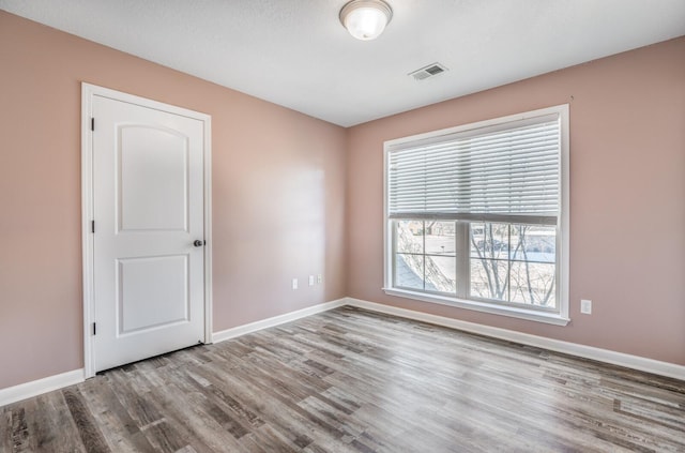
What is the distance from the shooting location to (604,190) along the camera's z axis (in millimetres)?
2682

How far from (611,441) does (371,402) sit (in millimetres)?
1303

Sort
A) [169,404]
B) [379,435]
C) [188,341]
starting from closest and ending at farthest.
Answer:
[379,435], [169,404], [188,341]

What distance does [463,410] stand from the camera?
2.00 meters

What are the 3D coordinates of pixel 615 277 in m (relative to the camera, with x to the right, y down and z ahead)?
(2.25, 0.42, 2.64)

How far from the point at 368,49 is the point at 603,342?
3.09 metres

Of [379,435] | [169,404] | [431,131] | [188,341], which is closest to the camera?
[379,435]

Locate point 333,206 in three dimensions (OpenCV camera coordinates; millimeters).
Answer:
(-126, -282, 4453)

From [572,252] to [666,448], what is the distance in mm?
1533

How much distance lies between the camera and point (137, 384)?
2.32m

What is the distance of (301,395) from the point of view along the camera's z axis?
7.16ft

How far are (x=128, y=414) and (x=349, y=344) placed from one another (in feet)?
5.83

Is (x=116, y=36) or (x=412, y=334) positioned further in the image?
(x=412, y=334)

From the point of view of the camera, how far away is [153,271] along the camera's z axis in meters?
2.78

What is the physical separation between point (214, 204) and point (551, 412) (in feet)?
10.2

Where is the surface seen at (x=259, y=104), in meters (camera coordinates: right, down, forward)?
(-0.91, -1.34, 3.53)

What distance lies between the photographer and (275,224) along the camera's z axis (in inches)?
146

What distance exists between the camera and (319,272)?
14.0 feet

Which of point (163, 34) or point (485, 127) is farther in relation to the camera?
point (485, 127)

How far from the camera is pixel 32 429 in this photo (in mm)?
1825

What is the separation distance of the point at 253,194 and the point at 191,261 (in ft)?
3.08

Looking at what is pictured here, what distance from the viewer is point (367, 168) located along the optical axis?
4410mm

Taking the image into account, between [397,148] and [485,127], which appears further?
[397,148]
